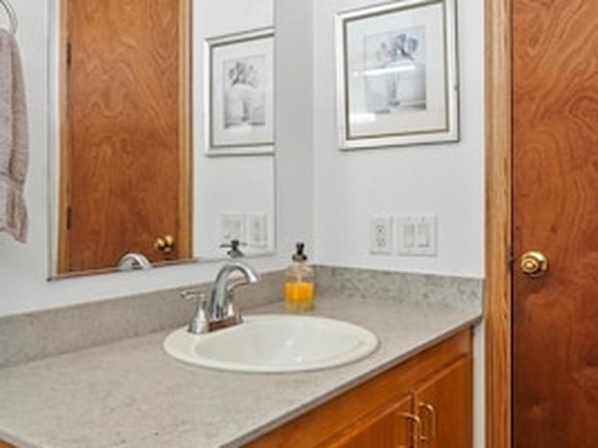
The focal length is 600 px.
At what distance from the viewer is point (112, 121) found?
139cm

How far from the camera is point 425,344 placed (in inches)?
54.8

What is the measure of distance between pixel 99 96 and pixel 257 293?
739 mm

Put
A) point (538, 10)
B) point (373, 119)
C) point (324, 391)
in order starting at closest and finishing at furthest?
point (324, 391) < point (538, 10) < point (373, 119)

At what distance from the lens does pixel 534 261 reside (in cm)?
160

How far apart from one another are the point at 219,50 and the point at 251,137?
26cm

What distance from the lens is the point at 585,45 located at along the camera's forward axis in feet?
4.90

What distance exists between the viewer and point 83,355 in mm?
1282

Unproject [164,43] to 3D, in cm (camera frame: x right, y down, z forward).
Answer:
(-35, -47, 151)

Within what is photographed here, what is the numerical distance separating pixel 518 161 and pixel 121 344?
112cm

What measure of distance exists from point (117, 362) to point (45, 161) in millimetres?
443

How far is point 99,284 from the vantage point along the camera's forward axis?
4.48 feet

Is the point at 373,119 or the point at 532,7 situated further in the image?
the point at 373,119

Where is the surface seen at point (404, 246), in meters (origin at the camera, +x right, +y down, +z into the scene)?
(0.32, 0.06, 1.81)

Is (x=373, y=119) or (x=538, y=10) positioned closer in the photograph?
(x=538, y=10)

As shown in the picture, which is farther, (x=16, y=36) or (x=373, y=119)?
(x=373, y=119)

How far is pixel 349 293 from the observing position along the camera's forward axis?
1.92m

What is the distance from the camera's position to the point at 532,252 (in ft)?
5.26

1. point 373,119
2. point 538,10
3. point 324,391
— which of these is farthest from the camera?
point 373,119

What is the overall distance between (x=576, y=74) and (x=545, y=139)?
18 centimetres

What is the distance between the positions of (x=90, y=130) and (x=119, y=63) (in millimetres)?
185

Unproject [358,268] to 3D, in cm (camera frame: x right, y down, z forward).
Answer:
(19, 14, 190)

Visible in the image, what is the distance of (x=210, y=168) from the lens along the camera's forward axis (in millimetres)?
1662
